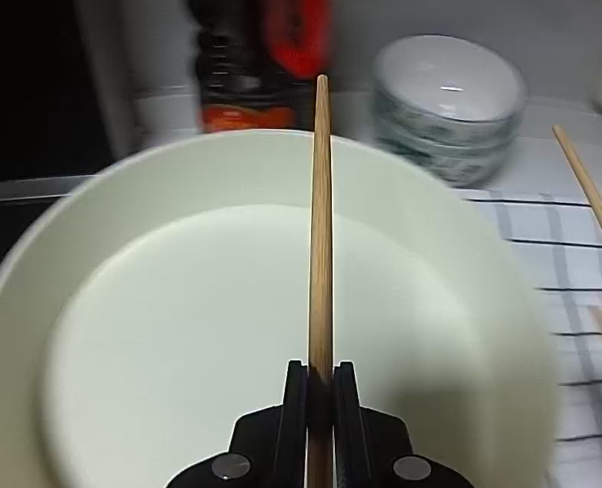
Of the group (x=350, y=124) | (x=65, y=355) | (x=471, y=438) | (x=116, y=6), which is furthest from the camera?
(x=350, y=124)

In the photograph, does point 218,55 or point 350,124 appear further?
point 350,124

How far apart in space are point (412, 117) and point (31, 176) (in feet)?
1.033

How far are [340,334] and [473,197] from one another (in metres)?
0.166

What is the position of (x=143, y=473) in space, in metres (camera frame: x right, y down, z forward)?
(-0.079, 0.113, 0.205)

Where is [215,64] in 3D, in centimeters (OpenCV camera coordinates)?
(-5.6, -11.6, 28.6)

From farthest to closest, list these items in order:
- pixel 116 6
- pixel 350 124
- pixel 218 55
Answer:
pixel 350 124 → pixel 116 6 → pixel 218 55

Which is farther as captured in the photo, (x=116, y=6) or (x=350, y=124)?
(x=350, y=124)

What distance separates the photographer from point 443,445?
0.220m

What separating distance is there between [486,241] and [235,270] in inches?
5.87

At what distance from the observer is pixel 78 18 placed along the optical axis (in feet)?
0.868

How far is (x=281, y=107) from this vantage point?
0.300 meters

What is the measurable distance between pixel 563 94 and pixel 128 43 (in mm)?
418

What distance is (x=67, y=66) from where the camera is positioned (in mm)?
291

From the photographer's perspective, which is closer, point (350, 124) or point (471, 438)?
point (471, 438)

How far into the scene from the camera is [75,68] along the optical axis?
29.4cm

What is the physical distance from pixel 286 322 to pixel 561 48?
357 millimetres

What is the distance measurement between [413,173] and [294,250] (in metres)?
0.088

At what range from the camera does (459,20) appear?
357 mm

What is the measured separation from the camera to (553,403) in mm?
178

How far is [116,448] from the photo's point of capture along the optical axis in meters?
0.213

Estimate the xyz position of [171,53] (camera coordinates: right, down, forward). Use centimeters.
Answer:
(-11.3, -16.6, 37.6)

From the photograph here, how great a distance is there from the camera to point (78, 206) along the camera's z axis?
25.4cm
